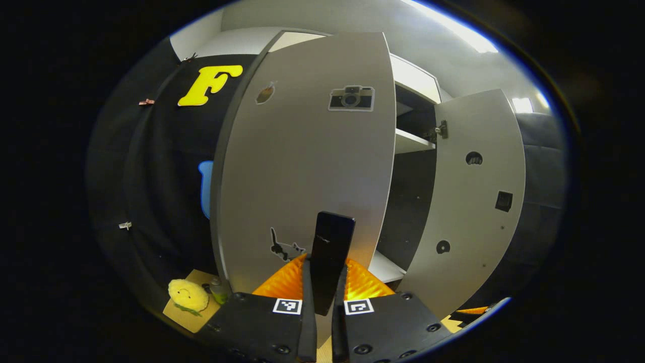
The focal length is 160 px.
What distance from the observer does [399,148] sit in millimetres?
456

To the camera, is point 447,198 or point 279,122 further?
point 447,198

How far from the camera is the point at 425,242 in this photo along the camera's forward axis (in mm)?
336

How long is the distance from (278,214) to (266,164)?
0.205ft

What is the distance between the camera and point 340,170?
0.15 metres

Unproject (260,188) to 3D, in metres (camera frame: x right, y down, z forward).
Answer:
(-0.066, 0.006, 0.167)

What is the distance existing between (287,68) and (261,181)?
0.604 ft

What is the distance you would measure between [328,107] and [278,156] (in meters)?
0.08

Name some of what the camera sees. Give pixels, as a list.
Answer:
- yellow toy (187, 295)

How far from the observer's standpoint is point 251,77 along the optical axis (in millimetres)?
190

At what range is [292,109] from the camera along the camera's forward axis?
0.535 ft

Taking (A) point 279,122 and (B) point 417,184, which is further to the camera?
(B) point 417,184

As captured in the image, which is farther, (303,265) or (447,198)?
(447,198)

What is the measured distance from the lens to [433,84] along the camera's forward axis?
0.27 meters

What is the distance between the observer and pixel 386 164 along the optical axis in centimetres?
13.6

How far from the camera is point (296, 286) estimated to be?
84 mm

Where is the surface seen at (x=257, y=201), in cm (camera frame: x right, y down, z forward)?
(-7.0, 2.2, 16.8)

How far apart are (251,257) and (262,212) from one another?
0.238 ft
